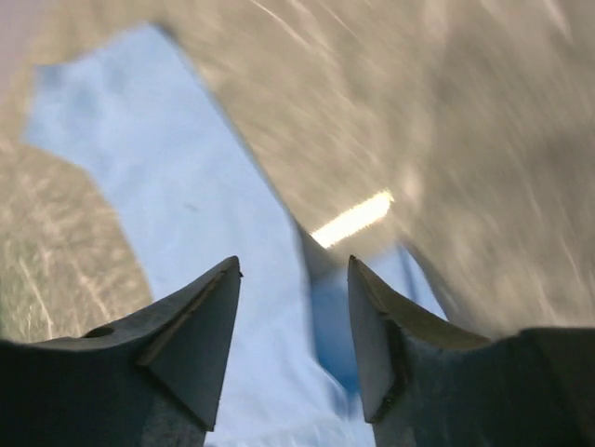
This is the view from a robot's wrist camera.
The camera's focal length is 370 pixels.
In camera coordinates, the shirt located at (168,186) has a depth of 31cm.
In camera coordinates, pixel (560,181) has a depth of 18cm.
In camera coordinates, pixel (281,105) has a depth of 25cm.
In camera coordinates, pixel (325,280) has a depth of 25cm.
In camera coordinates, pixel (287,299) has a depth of 27cm.
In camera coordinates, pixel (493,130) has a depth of 19cm.
